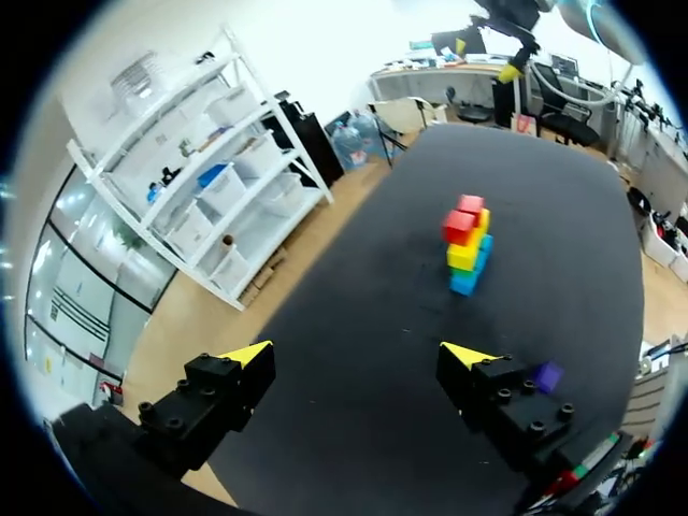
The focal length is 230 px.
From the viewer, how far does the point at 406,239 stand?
41.4 cm

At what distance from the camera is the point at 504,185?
1.305 ft

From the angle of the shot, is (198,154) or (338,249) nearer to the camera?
(338,249)

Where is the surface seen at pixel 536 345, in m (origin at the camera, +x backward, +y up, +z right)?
(-0.222, -0.115, 0.253)

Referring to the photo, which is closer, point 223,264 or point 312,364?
point 312,364

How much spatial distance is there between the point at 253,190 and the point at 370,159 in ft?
3.983

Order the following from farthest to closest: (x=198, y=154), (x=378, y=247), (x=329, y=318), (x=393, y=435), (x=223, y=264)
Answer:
(x=223, y=264) → (x=198, y=154) → (x=378, y=247) → (x=329, y=318) → (x=393, y=435)

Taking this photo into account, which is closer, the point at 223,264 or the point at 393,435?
the point at 393,435

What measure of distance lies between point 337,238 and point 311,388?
0.994 ft

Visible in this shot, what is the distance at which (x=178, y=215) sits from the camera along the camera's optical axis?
101.6 centimetres

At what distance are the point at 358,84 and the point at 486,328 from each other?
2.751 meters

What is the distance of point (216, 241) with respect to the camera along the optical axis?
132.6 cm

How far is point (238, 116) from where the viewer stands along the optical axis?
0.996 meters

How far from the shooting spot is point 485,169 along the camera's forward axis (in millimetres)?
446

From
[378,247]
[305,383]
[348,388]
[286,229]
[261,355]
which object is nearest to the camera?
[261,355]

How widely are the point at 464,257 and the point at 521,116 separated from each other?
2014mm

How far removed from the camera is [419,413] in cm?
24.1

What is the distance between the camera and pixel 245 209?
5.588ft

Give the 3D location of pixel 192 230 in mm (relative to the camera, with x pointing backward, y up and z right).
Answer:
(-1061, 187, -935)

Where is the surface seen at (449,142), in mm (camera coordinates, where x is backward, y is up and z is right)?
(-557, 355, 281)

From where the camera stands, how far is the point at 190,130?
1097 mm

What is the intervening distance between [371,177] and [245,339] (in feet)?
5.205

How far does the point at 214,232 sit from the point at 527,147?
60.10 inches
